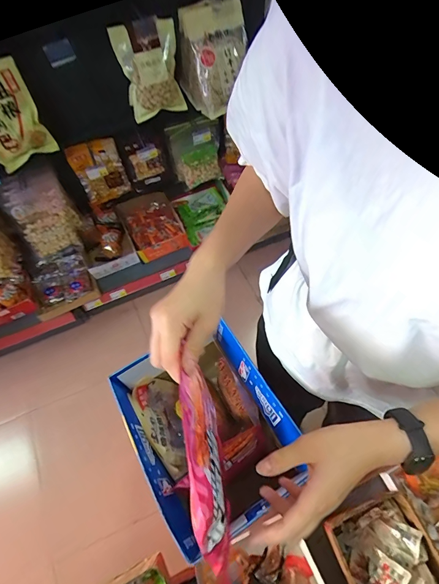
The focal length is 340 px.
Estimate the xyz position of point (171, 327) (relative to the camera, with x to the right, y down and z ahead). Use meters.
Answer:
(-0.046, 0.034, 0.329)

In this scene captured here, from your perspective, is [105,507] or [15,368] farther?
[15,368]

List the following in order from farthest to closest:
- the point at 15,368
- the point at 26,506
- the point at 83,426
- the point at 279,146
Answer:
the point at 15,368 → the point at 83,426 → the point at 26,506 → the point at 279,146

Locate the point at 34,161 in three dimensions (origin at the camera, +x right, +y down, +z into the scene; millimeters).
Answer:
(-574, -405, 1062)

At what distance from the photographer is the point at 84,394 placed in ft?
4.469

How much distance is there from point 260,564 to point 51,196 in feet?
3.952

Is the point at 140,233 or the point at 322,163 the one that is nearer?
the point at 322,163

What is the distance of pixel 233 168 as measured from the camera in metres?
1.371

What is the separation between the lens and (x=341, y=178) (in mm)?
268

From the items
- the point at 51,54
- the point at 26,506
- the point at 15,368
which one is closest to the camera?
the point at 51,54

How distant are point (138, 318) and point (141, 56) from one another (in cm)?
90.5

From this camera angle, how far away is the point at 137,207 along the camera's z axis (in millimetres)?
1490

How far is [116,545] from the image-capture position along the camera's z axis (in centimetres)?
106.9

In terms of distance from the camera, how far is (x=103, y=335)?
142.6 cm

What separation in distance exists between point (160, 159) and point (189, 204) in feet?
1.020

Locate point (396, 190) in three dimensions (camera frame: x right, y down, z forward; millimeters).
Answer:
(128, -74, 249)

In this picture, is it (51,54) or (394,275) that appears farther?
(51,54)

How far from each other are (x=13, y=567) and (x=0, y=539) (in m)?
0.092

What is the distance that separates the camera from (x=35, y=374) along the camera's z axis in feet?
4.609

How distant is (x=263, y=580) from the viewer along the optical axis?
86.5cm

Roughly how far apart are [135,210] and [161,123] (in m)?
0.497

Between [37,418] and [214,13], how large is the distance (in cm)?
144.2

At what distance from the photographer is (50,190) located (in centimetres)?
107.2
